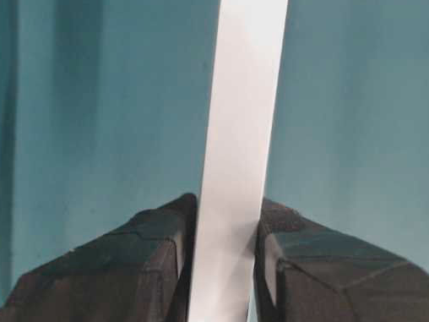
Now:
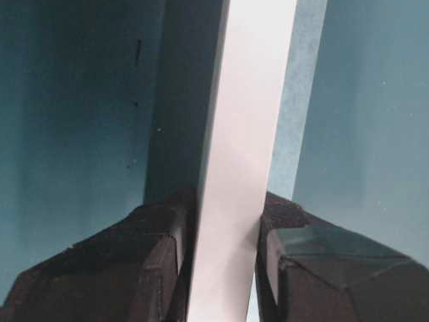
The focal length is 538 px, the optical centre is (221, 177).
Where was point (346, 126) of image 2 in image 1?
[293, 111]
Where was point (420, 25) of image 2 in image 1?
[319, 68]
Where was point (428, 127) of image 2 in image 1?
[327, 109]
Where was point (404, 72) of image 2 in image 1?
[314, 87]
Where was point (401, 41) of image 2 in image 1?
[312, 75]
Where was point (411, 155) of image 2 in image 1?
[321, 122]
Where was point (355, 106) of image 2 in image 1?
[295, 102]
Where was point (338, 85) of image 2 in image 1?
[287, 94]
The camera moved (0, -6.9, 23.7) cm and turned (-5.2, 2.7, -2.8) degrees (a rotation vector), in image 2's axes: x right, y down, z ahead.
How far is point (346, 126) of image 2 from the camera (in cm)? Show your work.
Match in image 1: (293, 111)
Lens distortion: small
With the camera's turn undone = (293, 111) rotated by (5.2, -2.7, 2.8) degrees = (273, 64)
Shift in x = 273 − 346 = -73 px
Pixels from centre = 273 − 221 = 52 px
Depth = (focal length × move right − pixels from centre × move ahead) / shift = (538 × 0 − 52 × 23.7) / (-73) = (0 − 1232.4) / (-73) = -1232.4 / (-73) = 16.9 cm
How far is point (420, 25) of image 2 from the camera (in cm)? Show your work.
Match in image 1: (319, 68)
Lens distortion: small
With the camera's turn undone = (319, 68) rotated by (5.2, -2.7, 2.8) degrees = (301, 22)
Shift in x = 301 − 420 = -119 px
Pixels from centre = 301 − 221 = 80 px
Depth = (focal length × move right − pixels from centre × move ahead) / shift = (538 × 0 − 80 × 23.7) / (-119) = (0 − 1896) / (-119) = -1896 / (-119) = 15.9 cm
